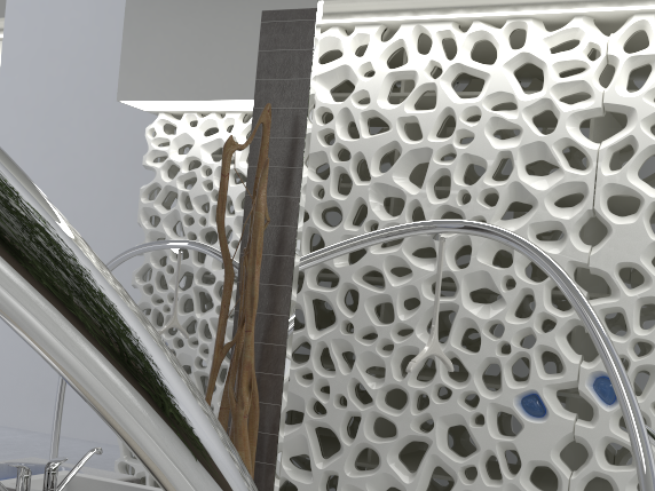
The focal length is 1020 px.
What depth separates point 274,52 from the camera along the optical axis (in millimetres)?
2792

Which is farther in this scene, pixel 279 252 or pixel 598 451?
pixel 598 451

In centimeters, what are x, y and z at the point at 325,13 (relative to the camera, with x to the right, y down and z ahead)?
(-1, -118, 525)

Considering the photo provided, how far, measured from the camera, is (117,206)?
297cm

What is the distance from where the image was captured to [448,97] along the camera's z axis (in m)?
4.97

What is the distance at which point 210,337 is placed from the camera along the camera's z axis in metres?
2.80

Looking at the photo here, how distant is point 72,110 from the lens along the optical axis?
3.08 meters

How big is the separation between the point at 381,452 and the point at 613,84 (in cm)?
205

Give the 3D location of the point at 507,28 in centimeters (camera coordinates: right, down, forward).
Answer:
(86, -103, 488)

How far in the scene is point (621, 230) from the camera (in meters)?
4.54

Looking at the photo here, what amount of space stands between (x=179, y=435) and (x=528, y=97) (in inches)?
172

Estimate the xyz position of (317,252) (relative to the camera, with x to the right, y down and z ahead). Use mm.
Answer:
(-42, 31, 4395)

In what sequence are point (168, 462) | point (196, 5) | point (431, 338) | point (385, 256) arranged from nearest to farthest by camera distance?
point (168, 462) → point (196, 5) → point (431, 338) → point (385, 256)

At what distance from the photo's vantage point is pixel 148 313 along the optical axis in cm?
289

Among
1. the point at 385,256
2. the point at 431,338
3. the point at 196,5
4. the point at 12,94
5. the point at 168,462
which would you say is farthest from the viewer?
the point at 385,256

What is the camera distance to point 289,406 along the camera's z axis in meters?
5.23

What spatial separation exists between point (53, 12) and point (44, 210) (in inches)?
111

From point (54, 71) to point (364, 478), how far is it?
2.69m

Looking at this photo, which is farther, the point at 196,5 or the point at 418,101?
the point at 418,101

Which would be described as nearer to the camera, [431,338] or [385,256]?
[431,338]

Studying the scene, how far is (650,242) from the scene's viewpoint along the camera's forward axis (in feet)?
14.7

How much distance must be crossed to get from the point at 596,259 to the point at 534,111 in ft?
2.51

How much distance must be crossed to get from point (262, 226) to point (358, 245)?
1.63 meters
